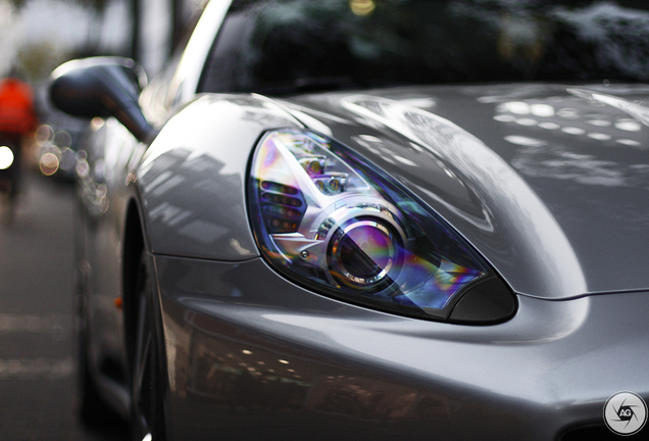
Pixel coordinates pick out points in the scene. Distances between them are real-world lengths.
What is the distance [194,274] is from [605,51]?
166cm

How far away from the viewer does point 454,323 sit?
121 centimetres

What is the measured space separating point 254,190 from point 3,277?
16.3 ft

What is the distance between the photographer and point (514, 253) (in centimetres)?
129

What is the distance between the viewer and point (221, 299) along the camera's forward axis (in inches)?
50.5

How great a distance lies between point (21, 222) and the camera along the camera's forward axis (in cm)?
1015

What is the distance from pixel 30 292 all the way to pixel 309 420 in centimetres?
452

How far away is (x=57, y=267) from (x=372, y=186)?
17.9 feet

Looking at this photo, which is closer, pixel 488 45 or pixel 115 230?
pixel 115 230

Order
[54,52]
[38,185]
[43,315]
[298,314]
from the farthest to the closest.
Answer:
[54,52] → [38,185] → [43,315] → [298,314]

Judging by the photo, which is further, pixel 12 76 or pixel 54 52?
pixel 54 52

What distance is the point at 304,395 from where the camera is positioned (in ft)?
3.86

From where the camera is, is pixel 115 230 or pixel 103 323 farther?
pixel 103 323

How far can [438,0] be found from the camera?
2.60 metres

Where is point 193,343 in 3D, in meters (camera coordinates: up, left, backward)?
(-0.21, 0.22, -1.29)

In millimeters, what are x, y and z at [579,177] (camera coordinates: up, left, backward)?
(81, -474, -1423)

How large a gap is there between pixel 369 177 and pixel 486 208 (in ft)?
0.72

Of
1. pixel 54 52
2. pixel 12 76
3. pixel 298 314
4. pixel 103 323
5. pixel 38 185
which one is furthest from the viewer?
pixel 54 52

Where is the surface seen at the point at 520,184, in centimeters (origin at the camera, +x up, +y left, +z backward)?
(7, -36, -140)

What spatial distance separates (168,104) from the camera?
7.52 feet

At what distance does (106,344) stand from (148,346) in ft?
2.97

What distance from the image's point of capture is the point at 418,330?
1190 mm

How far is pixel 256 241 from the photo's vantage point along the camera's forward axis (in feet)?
4.33
